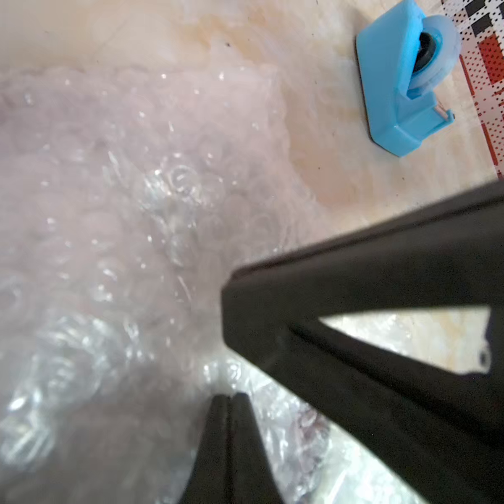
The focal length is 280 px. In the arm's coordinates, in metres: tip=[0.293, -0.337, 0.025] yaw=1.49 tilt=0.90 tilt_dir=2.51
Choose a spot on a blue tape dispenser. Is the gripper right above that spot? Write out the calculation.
Blue tape dispenser: at (404, 83)
Going straight down, the gripper lands at: (226, 408)
Offset right in the picture ≈ 0.149 m
Offset up in the picture ≈ 0.190 m
Picture right, in the arm's axes = (cos(yaw), sin(yaw)) = (cos(1.49), sin(1.49)) = (0.081, 0.997)
Picture up, in the arm's axes = (-sin(yaw), cos(yaw)) = (-0.997, 0.081)
Move = offset right · picture right + offset up · picture up = 0.149 · (0.081, 0.997) + 0.190 · (-0.997, 0.081) = (-0.177, 0.164) m
Goal = tip + move = (0.293, -0.337) + (-0.177, 0.164) = (0.116, -0.173) m
Length of the move = √((-0.177)² + 0.164²) = 0.241 m
Lined up (within 0.02 m)? 0.241 ≥ 0.02, so no
